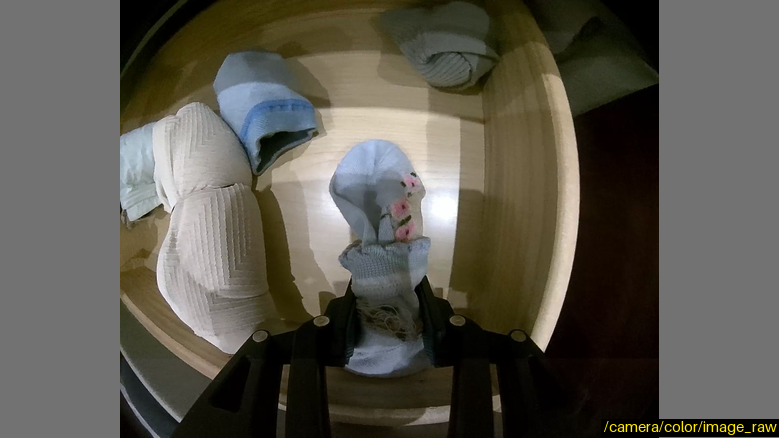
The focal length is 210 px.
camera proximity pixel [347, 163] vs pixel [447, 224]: pixel [347, 163]
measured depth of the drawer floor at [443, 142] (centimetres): 14
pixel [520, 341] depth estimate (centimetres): 6
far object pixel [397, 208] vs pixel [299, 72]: pixel [299, 72]
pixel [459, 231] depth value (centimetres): 14
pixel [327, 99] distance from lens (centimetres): 13
